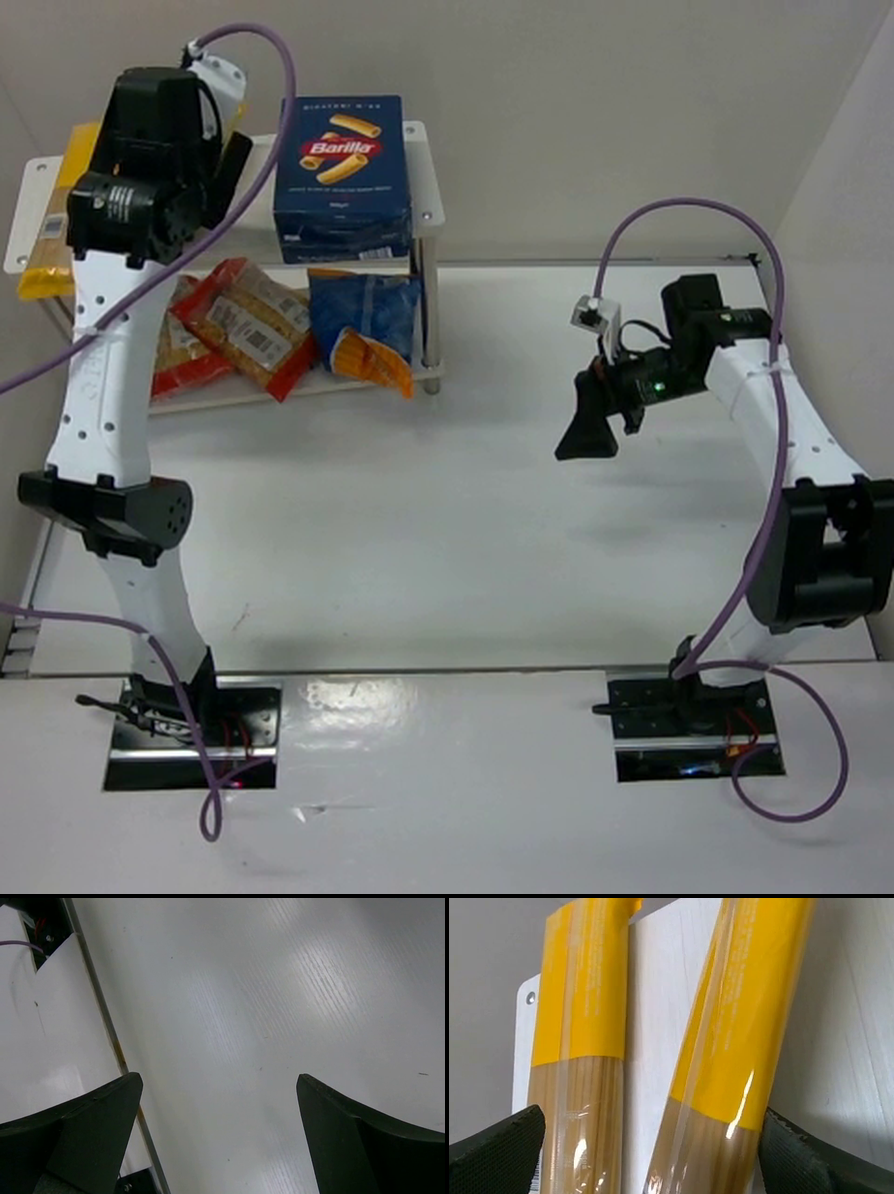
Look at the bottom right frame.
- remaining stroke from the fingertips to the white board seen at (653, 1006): 10.4 centimeters
